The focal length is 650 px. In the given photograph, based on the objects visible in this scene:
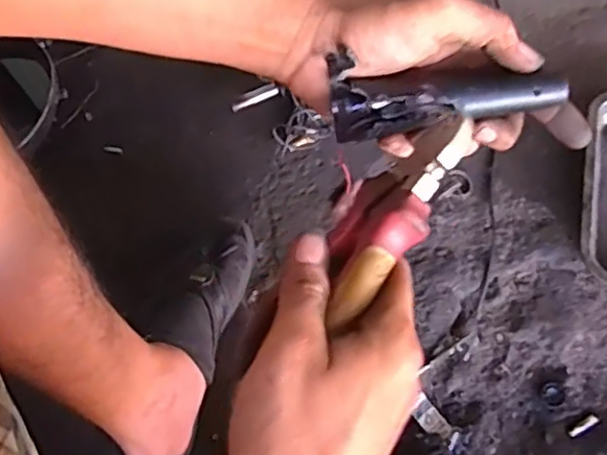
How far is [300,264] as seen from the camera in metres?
0.310

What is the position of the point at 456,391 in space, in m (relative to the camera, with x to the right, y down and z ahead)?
(0.171, 0.180, 0.745)

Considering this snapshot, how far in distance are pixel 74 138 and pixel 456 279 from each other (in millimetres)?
554

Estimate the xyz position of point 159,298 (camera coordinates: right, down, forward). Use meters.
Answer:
(-0.158, 0.076, 0.738)

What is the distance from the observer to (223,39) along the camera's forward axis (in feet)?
1.154

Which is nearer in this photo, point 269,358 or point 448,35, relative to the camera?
point 269,358

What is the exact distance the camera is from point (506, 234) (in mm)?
795

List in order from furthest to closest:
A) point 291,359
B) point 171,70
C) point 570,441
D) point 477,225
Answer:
point 171,70
point 477,225
point 570,441
point 291,359

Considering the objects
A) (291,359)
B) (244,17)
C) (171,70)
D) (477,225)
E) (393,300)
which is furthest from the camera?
(171,70)

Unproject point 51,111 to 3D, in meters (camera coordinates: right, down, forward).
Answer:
(-0.350, -0.162, 0.906)

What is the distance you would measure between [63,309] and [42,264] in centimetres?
4.9

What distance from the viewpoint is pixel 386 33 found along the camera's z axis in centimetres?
32.8

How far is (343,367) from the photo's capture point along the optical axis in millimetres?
275

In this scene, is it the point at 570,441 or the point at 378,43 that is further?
the point at 570,441

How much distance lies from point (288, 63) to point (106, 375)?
0.309 meters

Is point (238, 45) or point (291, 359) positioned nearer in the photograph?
point (291, 359)

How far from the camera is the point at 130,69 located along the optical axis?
93.7 centimetres

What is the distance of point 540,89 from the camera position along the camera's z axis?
1.141 ft

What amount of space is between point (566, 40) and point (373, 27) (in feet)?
2.242

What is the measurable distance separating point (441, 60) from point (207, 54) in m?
0.133

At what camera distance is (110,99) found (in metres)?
0.932

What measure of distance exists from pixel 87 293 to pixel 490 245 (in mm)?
495

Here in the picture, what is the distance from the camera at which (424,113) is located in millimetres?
346
